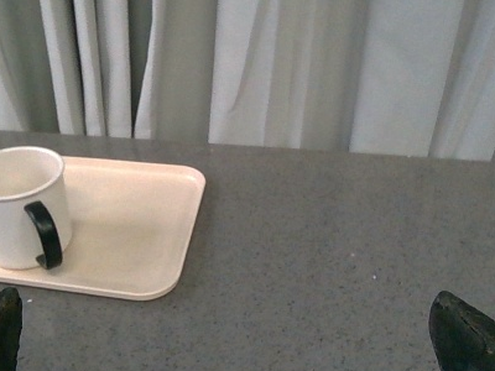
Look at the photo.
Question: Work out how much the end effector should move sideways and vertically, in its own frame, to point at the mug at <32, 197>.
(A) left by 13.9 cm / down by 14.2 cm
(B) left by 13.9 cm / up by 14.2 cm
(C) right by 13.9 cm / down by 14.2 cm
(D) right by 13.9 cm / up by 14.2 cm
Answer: A

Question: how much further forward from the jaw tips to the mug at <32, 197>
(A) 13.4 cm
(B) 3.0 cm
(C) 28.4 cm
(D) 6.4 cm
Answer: C

